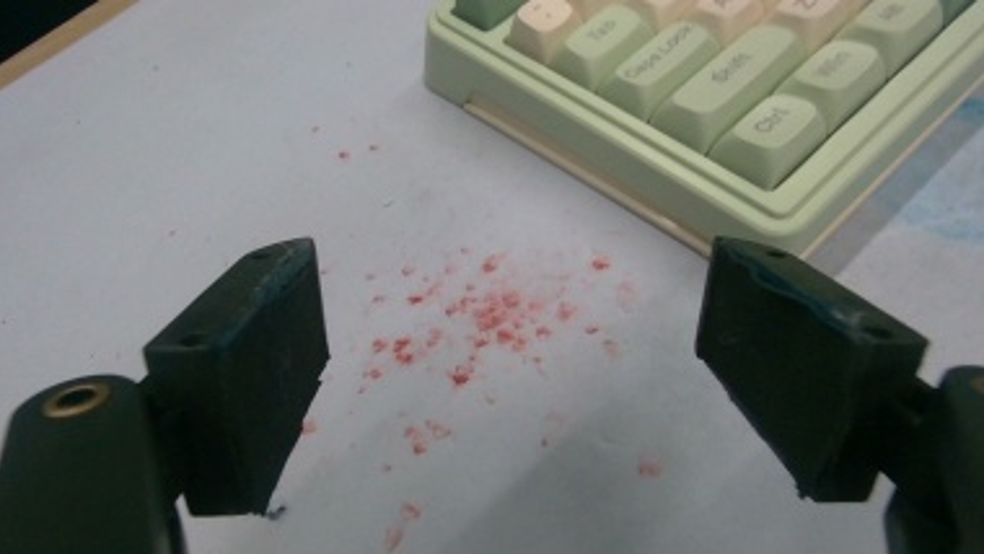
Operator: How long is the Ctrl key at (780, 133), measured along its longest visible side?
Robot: About 0.02 m, I think.
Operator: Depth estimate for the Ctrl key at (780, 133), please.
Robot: I'd say 0.13 m.
